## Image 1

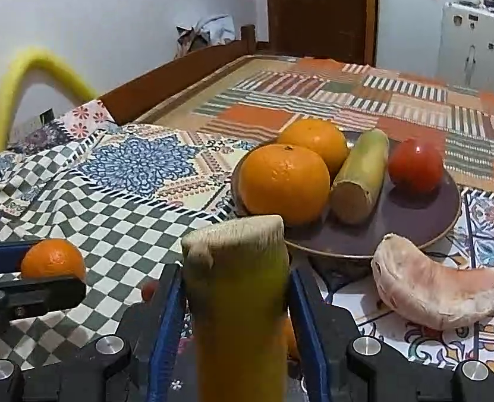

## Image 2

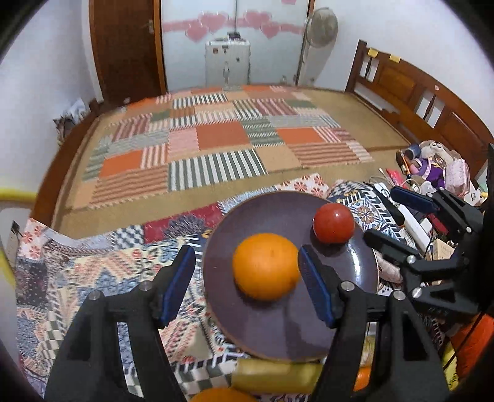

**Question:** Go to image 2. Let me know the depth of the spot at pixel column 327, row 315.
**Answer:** approx. 2.5 inches

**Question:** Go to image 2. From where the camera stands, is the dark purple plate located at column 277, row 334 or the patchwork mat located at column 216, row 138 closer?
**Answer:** the dark purple plate

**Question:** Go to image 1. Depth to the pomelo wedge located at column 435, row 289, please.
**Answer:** approx. 7.7 inches

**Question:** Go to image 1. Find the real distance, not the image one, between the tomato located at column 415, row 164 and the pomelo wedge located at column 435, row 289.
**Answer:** approx. 4.7 inches

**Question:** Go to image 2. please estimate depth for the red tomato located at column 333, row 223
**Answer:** approx. 7.2 inches

